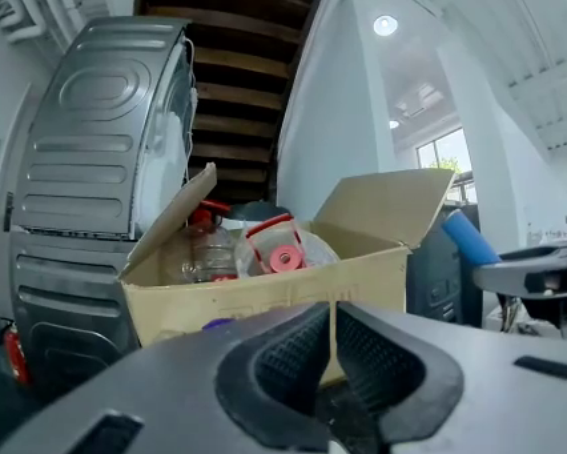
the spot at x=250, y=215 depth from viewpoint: 121 cm
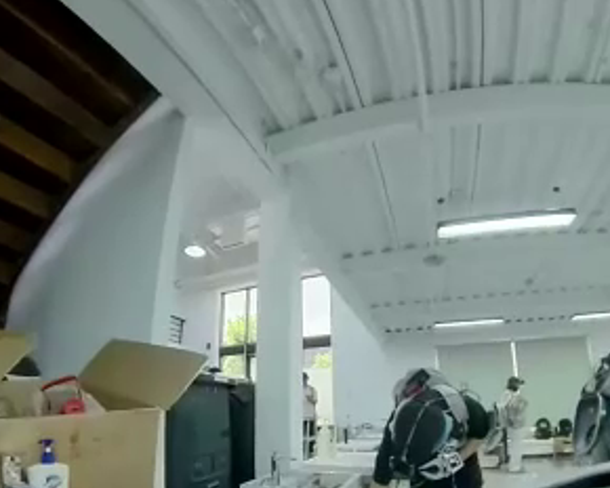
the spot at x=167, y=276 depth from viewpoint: 133 cm
